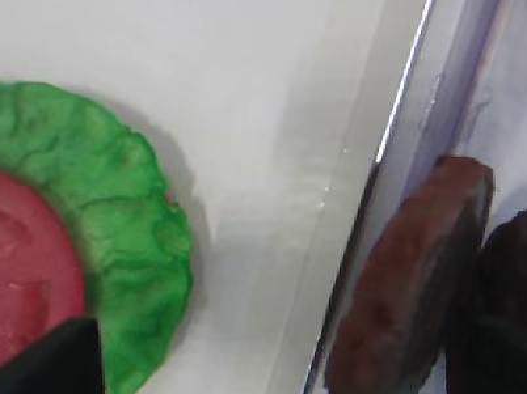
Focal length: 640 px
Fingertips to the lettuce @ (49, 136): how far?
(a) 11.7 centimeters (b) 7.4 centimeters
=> a
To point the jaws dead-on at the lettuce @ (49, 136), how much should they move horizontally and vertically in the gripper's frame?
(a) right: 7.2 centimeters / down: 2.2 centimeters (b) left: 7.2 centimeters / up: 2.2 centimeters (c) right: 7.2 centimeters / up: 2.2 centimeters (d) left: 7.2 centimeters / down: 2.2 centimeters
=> b
